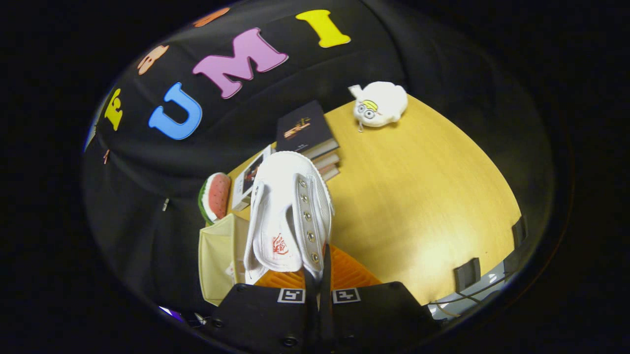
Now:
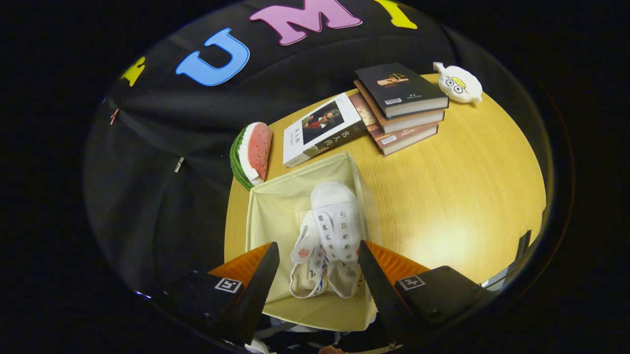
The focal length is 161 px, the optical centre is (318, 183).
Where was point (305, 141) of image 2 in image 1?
[243, 192]
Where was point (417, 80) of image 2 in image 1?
[316, 124]
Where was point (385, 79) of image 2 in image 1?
[291, 128]
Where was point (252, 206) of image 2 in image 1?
[201, 242]
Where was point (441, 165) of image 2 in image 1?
[339, 204]
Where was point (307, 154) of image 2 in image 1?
[245, 202]
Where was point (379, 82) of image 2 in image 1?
[285, 134]
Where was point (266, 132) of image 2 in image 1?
[222, 182]
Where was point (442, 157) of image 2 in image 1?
[341, 195]
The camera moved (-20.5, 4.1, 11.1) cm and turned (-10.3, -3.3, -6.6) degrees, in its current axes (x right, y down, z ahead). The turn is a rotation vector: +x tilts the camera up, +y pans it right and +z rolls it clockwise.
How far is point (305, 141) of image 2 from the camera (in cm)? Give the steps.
In image 1: (243, 192)
Lens distortion: too large to triangulate
Depth ≈ 44.0 cm
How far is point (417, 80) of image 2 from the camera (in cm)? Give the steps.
In image 1: (316, 124)
Lens distortion: too large to triangulate
Depth ≈ 26.6 cm
